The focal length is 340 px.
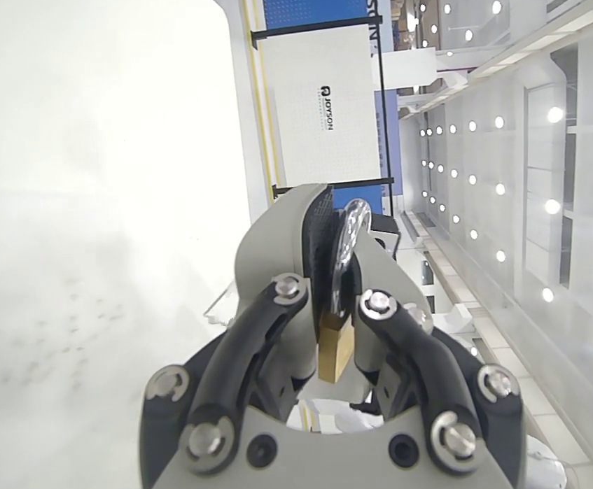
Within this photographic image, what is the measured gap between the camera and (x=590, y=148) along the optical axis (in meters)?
4.364

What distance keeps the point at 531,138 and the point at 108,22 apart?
714.0 cm

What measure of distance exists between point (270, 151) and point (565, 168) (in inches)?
203.01

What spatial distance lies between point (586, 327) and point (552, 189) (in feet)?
7.818

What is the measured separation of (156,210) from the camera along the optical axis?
0.418 m

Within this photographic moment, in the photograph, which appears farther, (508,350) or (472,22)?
(508,350)

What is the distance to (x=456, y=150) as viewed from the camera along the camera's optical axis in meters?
8.000

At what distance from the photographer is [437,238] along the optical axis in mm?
8699

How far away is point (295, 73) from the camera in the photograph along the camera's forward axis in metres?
3.007

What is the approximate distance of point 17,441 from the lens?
249 mm

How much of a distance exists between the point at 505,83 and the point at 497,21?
118.3 cm

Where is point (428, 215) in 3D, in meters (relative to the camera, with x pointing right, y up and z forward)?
(3.709, 0.815, 9.030)

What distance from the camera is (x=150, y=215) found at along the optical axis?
405 millimetres

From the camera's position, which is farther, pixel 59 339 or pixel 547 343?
pixel 547 343

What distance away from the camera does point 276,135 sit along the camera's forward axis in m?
3.263

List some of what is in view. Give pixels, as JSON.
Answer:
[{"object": "silver shackle", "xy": [349, 230]}]

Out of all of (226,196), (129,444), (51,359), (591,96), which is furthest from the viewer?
(591,96)

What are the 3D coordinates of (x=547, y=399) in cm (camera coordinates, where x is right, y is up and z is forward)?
(474.2, -299.5, 583.5)
